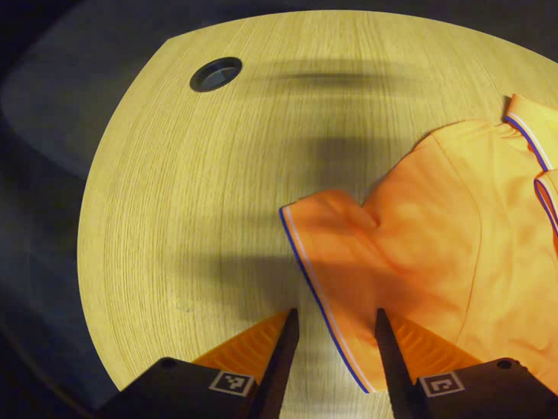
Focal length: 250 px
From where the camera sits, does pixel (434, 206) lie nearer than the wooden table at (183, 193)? yes
